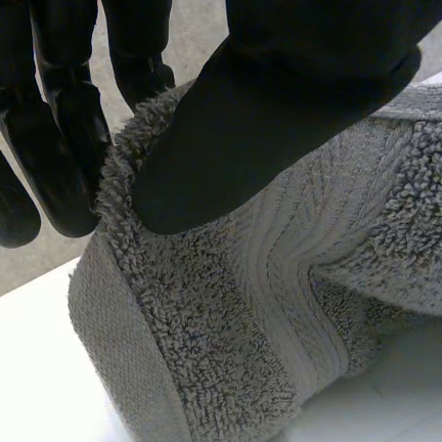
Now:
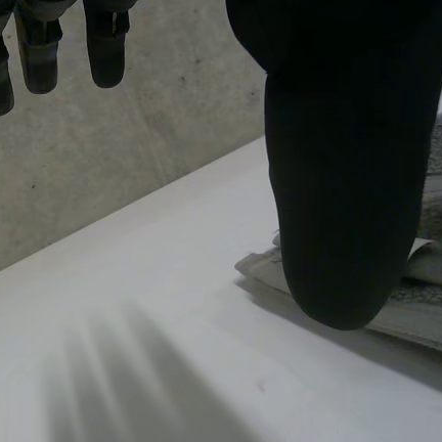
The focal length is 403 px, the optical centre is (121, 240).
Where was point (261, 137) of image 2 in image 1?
hidden
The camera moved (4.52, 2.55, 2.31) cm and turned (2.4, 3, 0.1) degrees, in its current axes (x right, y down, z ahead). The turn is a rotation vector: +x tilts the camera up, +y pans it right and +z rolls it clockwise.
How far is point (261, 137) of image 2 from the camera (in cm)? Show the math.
Same point in image 1: hidden, so can't triangulate
Depth by eye ≈ 73.2 cm
